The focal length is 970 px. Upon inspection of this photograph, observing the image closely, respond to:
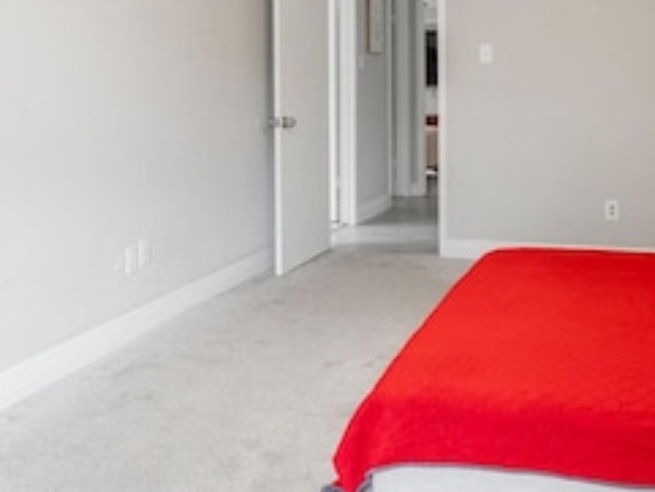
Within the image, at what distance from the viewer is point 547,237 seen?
19.1ft

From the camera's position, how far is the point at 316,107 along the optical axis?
5743 millimetres

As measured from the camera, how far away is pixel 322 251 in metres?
5.95

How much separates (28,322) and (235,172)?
6.32ft

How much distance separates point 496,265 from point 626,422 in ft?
5.16

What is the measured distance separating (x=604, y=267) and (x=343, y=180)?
3729 mm

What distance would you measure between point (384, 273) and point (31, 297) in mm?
2505

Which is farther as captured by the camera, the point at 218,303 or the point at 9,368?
the point at 218,303

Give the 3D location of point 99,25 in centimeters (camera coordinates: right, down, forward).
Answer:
(-87, -84, 359)

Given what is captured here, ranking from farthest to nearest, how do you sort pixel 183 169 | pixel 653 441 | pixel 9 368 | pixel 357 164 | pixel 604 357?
pixel 357 164 > pixel 183 169 > pixel 9 368 > pixel 604 357 > pixel 653 441

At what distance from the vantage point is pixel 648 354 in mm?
2592

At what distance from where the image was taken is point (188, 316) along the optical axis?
4.32 m

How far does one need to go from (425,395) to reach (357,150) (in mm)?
5176

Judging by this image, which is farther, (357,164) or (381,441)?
(357,164)

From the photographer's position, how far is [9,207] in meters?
3.10

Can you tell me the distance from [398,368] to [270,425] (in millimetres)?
650

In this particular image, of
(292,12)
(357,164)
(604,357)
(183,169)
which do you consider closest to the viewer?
(604,357)

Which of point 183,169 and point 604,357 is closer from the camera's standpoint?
point 604,357

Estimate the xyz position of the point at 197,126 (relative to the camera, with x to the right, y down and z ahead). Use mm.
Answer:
(-620, -567, 4516)

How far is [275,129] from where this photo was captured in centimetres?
509

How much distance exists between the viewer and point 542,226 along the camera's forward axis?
5848mm

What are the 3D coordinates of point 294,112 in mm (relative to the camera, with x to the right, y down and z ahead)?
(-188, -744, 5344)

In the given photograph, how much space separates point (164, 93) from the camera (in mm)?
4163
